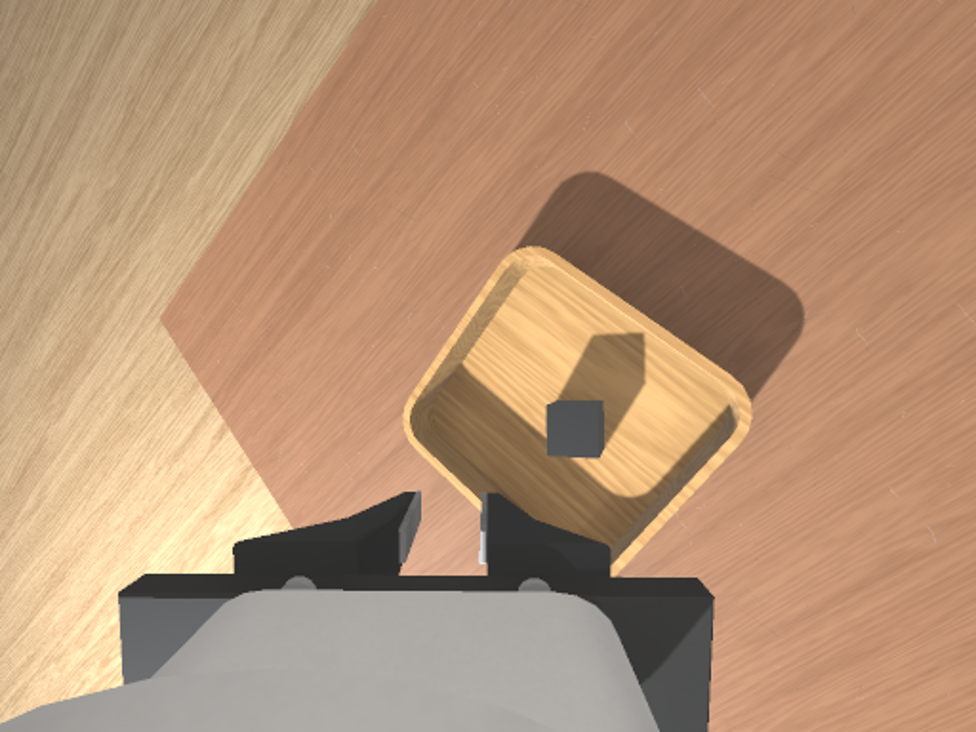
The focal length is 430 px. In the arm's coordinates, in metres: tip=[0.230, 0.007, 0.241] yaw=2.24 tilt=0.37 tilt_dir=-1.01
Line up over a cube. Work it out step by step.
Cube: pixel (576, 427)
Where the gripper would land: (574, 413)
Offset right in the picture: about 0.001 m
Offset up in the picture: about -0.011 m
Picture right, in the arm's axes = (cos(yaw), sin(yaw)) = (cos(2.24), sin(2.24)) = (-0.620, 0.784)
Picture up, in the arm's axes = (-sin(yaw), cos(yaw)) = (-0.784, -0.620)
Move = offset right * picture right + offset up * picture up = 0.001 * (-0.620, 0.784) + (-0.011) * (-0.784, -0.620) = (0.008, 0.008) m
New position = tip + move = (0.230, 0.007) + (0.008, 0.008) = (0.238, 0.015) m
Length of the move = sqrt(0.008^2 + 0.008^2) = 0.011 m
Lined up before the move (within 0.02 m)? 0.011 < 0.02, so yes
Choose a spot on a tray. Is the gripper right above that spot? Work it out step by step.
Tray: pixel (574, 357)
Where the gripper would land: (574, 413)
Offset right in the picture: about -0.007 m
Offset up in the picture: about 0.040 m
Picture right, in the arm's axes = (cos(yaw), sin(yaw)) = (cos(2.24), sin(2.24)) = (-0.620, 0.784)
Picture up, in the arm's axes = (-sin(yaw), cos(yaw)) = (-0.784, -0.620)
Move = offset right * picture right + offset up * picture up = -0.007 * (-0.620, 0.784) + 0.040 * (-0.784, -0.620) = (-0.027, -0.030) m
New position = tip + move = (0.230, 0.007) + (-0.027, -0.030) = (0.203, -0.023) m
Length of the move = sqrt((-0.027)^2 + (-0.030)^2) = 0.040 m
Lined up (within 0.02 m)? 0.040 >= 0.02, so no
